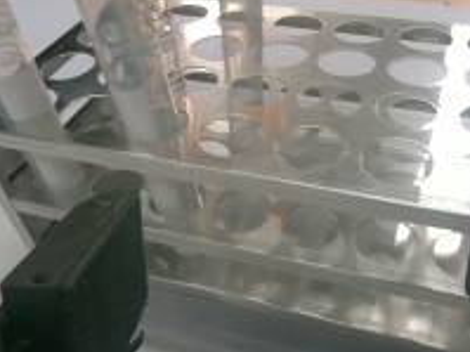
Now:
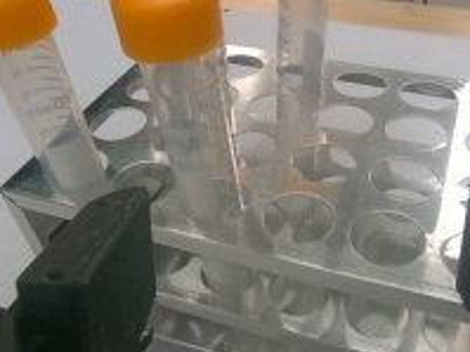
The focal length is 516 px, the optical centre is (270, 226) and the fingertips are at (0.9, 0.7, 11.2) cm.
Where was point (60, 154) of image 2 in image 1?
[9, 89]
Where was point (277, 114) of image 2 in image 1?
[224, 55]
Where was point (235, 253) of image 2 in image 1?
[174, 168]
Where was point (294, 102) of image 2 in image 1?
[241, 45]
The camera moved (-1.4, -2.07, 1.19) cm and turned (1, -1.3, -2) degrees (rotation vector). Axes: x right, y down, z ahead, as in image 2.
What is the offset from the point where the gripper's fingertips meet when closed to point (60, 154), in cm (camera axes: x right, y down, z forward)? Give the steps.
In image 1: (9, 89)
Lens distortion: small
Corrected for the turn = (9, 89) rotated by (-1, 1.3, 2) degrees = (29, 91)
Parallax in y = 91 - 154 = -63 px
Pixels from centre = 91 - 226 = -135 px
Depth = (focal length * move down - pixels from centre * move ahead) / parallax = (516 * (-2.07) - (-135) * 1.19) / (-63) = (-1068.12 - (-160.65)) / (-63) = -907.47 / (-63) = 14.4 cm
Right of the camera = (x - centre x) * depth / focal length = (60 - 270) * 14.4 / 516 = -5.9 cm
Down from the camera = (y - centre y) * depth / focal length = (154 - 226) * 14.4 / 516 = -2.0 cm
Offset = (right, down, depth) - fingertips = (-5.9, -2.0, 14.4) - (0.9, 0.7, 11.2) = (-6.8, -2.7, 3.2) cm
Would closing now pinch that exact spot? no
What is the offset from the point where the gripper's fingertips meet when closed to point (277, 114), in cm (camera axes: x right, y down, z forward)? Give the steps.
In image 1: (224, 55)
Lens distortion: small
Corrected for the turn = (224, 55) rotated by (-1, 1.3, 2) degrees = (242, 64)
Parallax in y = 64 - 114 = -50 px
Pixels from centre = 64 - 226 = -162 px
Depth = (focal length * move down - pixels from centre * move ahead) / parallax = (516 * (-2.07) - (-162) * 1.19) / (-50) = (-1068.12 - (-192.78)) / (-50) = -875.34 / (-50) = 17.5 cm
Right of the camera = (x - centre x) * depth / focal length = (277 - 270) * 17.5 / 516 = 0.2 cm
Down from the camera = (y - centre y) * depth / focal length = (114 - 226) * 17.5 / 516 = -3.8 cm
Offset = (right, down, depth) - fingertips = (0.2, -3.8, 17.5) - (0.9, 0.7, 11.2) = (-0.7, -4.5, 6.3) cm
Would closing now pinch that exact spot? no
